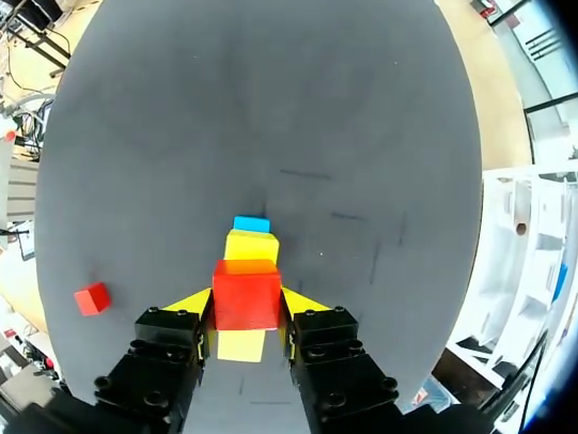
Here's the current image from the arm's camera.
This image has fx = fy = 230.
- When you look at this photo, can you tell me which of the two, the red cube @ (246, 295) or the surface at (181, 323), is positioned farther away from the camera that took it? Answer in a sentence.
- Comparing the red cube @ (246, 295) with the surface at (181, 323), the object at greater depth is the red cube @ (246, 295).
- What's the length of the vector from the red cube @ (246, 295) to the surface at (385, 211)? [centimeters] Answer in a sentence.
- Taking depth into account, the red cube @ (246, 295) and the surface at (385, 211) are 19.4 centimetres apart.
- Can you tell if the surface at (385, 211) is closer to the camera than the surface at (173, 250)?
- No
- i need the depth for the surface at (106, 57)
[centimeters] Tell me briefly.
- The surface at (106, 57) sits 17.0 centimetres from the camera.
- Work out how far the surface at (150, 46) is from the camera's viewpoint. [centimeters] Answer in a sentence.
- The camera is separated from the surface at (150, 46) by 18.2 centimetres.
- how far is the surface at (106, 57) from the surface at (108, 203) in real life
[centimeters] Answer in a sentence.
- A straight line from the surface at (108, 203) to the surface at (106, 57) would be 21.2 centimetres long.
